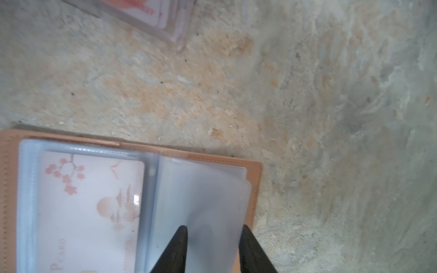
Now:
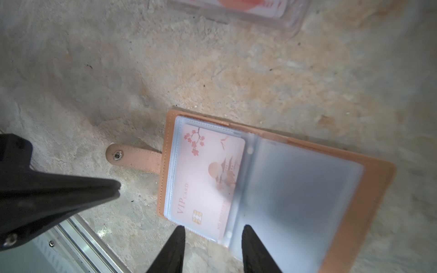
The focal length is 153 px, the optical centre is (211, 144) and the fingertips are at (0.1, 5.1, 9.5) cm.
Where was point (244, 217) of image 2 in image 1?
[157, 249]
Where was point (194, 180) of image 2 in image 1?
[74, 230]
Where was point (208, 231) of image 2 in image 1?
out of view
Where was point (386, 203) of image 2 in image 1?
[261, 191]
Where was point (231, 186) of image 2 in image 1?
[134, 221]
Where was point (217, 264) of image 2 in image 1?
out of view
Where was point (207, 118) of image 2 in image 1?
[85, 139]
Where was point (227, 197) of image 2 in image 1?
[131, 236]
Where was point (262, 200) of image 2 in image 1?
[172, 224]
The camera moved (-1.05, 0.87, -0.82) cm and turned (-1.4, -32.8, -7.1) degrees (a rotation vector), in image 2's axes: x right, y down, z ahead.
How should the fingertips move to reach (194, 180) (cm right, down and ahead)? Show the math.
Same point in image 1: (74, 230)
Lens distortion: small, but non-square pixels can throw off triangulation
Depth: about 14.0 cm
Right of the camera: about -1.6 cm
Down from the camera: about 3.0 cm
Offset = (right, down, depth) - fingertips = (-1.6, 3.0, 14.0) - (0.1, 5.1, 9.5) = (-1.7, -2.1, 4.5) cm
Between the fingers? no
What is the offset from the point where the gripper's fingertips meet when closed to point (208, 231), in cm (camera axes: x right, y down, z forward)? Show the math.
Same point in image 1: out of view, so can't triangulate
Depth: about 14.1 cm
Right of the camera: about -0.3 cm
Down from the camera: about 7.4 cm
Offset = (right, down, depth) - fingertips = (-0.3, 7.4, 14.1) - (0.1, 5.1, 9.5) = (-0.4, 2.3, 4.6) cm
Between the fingers? no
